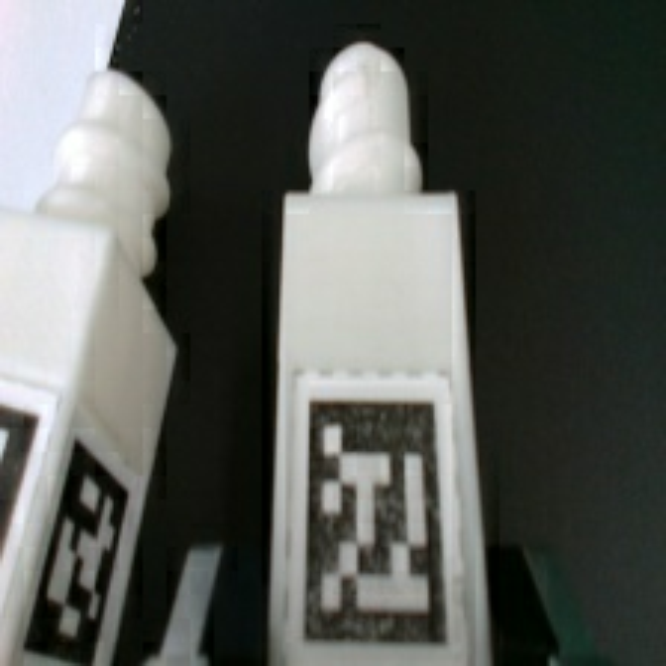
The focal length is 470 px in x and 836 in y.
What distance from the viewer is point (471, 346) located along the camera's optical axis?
106mm

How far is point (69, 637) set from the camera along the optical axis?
0.08 m

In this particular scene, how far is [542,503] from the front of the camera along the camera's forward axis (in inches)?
3.79

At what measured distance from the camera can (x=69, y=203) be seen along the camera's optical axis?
3.67 inches

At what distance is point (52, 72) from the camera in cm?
14.0

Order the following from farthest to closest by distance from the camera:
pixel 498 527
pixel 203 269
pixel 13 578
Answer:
pixel 203 269, pixel 498 527, pixel 13 578

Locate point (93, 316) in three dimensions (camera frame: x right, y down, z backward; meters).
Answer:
(-0.043, -0.001, -0.082)

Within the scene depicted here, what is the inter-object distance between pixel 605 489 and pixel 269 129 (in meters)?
0.09

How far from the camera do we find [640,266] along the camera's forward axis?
4.22 inches

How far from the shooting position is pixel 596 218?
0.365 ft

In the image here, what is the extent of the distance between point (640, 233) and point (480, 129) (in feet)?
0.13

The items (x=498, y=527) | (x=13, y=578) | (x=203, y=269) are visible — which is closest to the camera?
(x=13, y=578)

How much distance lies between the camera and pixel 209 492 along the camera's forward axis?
103 millimetres

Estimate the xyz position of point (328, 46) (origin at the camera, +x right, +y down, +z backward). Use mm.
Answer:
(-3, -45, -132)

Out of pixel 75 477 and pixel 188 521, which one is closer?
pixel 75 477

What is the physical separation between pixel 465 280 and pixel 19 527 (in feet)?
0.30

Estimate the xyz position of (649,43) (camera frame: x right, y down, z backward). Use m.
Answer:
(0.081, -0.042, -0.122)

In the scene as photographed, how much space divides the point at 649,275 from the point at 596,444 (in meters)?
0.03

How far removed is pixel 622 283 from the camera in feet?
0.35

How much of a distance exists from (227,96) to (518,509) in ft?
0.31

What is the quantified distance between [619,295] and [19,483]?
12.0 centimetres

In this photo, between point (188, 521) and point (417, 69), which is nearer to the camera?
point (188, 521)

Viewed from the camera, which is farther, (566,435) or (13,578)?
(566,435)
